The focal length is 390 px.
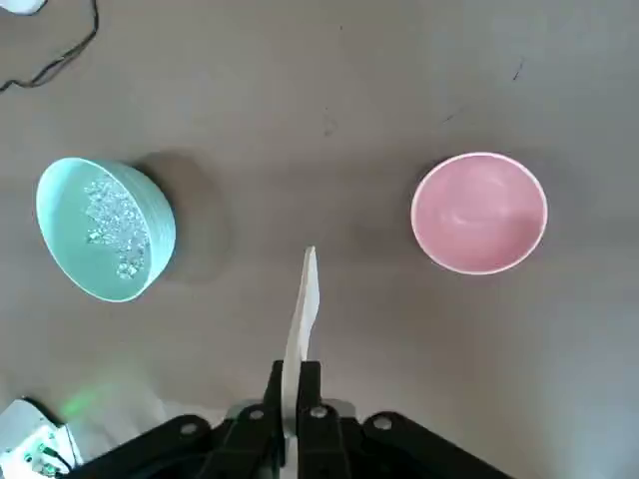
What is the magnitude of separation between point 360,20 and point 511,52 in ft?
0.490

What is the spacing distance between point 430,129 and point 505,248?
144mm

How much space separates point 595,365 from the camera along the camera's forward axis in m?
0.424

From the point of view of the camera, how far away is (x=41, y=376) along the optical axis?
2.831 ft

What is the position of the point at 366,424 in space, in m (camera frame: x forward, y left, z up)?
(0.103, -0.012, -0.049)

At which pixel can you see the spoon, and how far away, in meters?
(302, 310), 0.189 meters

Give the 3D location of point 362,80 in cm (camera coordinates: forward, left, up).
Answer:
(41.0, -4.5, 17.1)

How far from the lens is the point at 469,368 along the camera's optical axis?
18.89 inches

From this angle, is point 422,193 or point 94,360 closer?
point 422,193

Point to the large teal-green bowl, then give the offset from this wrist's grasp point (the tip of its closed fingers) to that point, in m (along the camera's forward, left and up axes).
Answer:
(105,228), offset (0.413, 0.310, 0.074)

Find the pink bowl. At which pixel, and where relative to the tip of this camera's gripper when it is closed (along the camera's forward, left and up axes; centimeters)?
(479, 212), offset (25.0, -17.6, 8.5)

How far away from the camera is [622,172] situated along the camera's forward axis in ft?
1.169

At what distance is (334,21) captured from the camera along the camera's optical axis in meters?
0.400

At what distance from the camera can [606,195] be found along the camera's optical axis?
367 millimetres

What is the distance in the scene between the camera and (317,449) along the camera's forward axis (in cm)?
8.8

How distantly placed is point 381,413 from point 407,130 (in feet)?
1.167

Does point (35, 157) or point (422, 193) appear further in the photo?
point (35, 157)

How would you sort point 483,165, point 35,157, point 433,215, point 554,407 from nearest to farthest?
1. point 483,165
2. point 433,215
3. point 554,407
4. point 35,157

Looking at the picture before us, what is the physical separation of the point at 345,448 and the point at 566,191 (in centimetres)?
38.6

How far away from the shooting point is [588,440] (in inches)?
17.98
